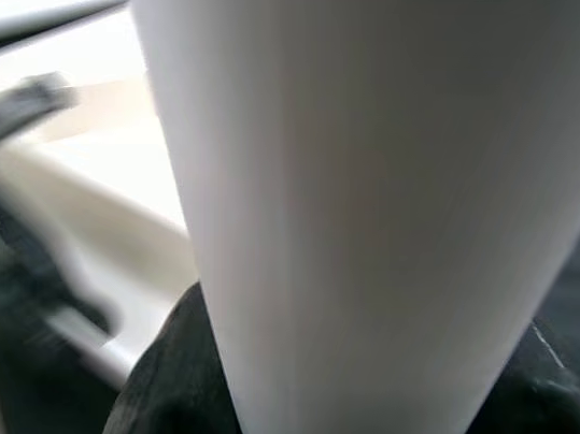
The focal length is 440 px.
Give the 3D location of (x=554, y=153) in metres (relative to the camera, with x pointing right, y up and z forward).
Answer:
(0.028, 0.007, 0.046)

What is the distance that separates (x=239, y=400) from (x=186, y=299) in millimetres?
19

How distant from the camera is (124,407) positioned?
59 millimetres

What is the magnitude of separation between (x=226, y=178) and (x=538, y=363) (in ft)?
0.16

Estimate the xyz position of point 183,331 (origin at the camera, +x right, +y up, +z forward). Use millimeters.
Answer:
(-16, -17, 66)

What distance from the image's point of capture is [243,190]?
53 millimetres

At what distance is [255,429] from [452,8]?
59mm

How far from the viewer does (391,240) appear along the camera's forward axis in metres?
0.05

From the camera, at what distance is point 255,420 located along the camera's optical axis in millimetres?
64

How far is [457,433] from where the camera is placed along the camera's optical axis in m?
0.06

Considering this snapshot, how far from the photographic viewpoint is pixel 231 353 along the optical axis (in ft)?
0.20

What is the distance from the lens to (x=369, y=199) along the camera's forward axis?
49 mm

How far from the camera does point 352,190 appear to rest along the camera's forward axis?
4.9 cm

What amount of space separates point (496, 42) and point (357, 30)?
0.041 feet

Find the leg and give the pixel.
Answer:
(382, 219)
